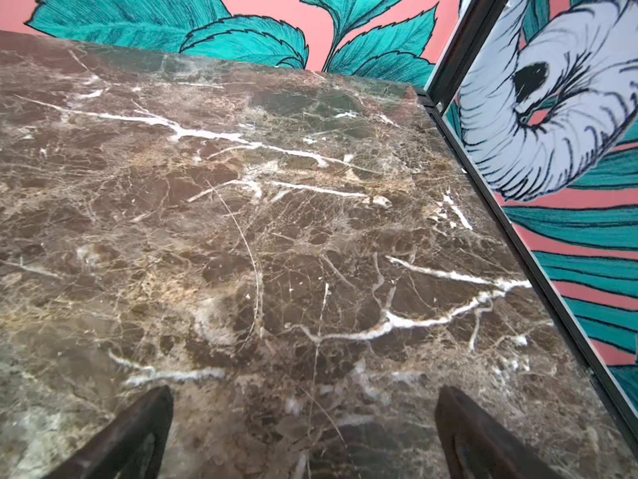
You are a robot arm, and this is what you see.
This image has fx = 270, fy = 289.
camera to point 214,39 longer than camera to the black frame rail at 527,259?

yes

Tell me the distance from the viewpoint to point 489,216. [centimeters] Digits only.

26.4

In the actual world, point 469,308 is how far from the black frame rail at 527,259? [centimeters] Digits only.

10.6

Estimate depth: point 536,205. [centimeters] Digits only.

30.8

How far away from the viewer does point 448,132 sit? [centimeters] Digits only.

36.4

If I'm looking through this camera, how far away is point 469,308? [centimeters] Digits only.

20.0

